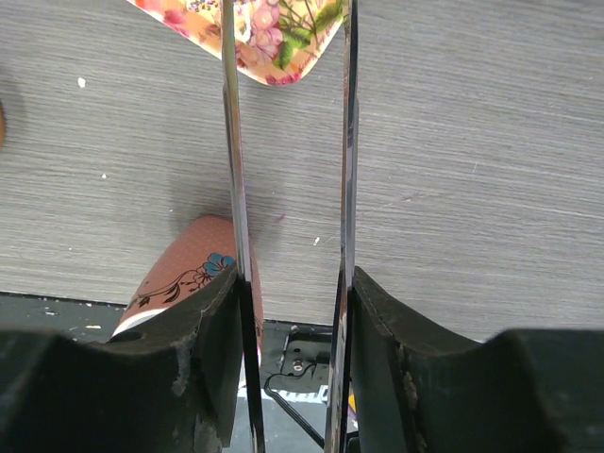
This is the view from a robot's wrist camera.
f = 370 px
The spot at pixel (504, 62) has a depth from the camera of 0.216 meters.
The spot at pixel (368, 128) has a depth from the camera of 0.237 meters.
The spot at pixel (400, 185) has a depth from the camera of 0.262 meters.
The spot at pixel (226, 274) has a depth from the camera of 0.127 meters.
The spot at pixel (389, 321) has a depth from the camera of 0.088 meters.
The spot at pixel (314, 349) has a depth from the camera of 0.360 meters.
